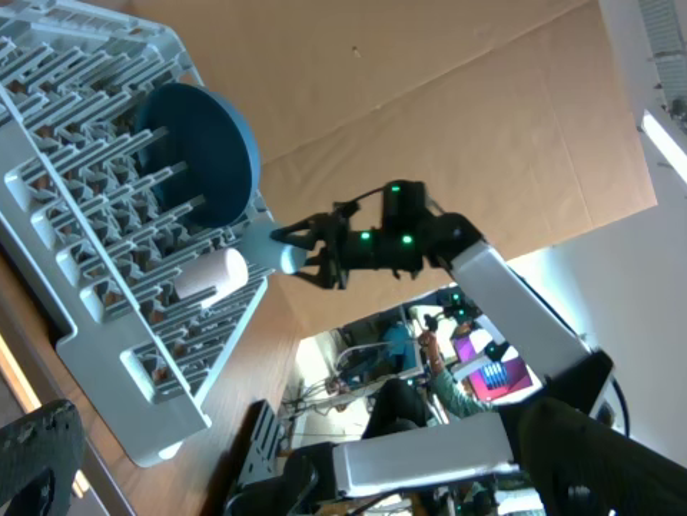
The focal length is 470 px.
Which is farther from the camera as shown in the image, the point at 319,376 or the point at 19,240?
the point at 319,376

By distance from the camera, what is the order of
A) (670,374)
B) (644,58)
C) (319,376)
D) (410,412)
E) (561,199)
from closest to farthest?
1. (561,199)
2. (410,412)
3. (319,376)
4. (644,58)
5. (670,374)

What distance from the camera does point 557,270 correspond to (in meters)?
4.08

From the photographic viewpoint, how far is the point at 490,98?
0.92 m

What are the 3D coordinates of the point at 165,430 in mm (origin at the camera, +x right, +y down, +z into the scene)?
(-180, 174, 454)

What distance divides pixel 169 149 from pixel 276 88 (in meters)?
0.38

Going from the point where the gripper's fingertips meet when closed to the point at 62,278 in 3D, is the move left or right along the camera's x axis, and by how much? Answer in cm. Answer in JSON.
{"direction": "left", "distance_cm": 24.9}

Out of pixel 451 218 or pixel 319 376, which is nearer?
pixel 451 218

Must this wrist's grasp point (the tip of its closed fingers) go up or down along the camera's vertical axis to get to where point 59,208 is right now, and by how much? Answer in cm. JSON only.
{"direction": "up", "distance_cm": 7.8}

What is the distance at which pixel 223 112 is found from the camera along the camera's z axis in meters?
0.56

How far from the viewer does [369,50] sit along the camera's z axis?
0.90 metres

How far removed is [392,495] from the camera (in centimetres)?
53.4

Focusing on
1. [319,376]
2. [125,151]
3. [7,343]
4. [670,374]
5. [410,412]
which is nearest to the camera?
[7,343]

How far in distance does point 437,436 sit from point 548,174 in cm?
63.7

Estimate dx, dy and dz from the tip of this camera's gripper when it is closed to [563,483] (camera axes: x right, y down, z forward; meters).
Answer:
(0.049, 0.007, -0.008)

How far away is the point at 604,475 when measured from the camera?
7.5 centimetres

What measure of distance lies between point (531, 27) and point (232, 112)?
62.0 centimetres

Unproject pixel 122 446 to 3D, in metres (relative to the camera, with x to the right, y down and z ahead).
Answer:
(-0.229, 0.195, 0.460)

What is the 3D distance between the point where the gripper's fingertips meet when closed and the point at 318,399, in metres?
2.93

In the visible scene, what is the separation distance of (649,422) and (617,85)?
4.57 m

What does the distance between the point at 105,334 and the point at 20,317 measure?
0.08 m

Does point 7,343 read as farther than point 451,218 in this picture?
No

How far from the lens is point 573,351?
509mm

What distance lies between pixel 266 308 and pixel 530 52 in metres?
0.70

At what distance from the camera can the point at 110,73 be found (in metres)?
0.57

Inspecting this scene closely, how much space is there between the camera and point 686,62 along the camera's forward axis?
3.35m

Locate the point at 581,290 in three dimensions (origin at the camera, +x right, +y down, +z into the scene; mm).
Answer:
(2012, 274, 4116)
